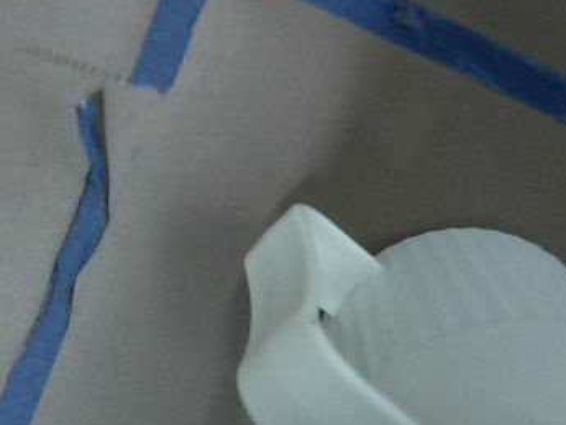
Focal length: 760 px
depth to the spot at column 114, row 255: 19.5 centimeters.
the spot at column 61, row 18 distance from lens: 17.3 centimeters.
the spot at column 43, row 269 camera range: 19.5 centimeters.
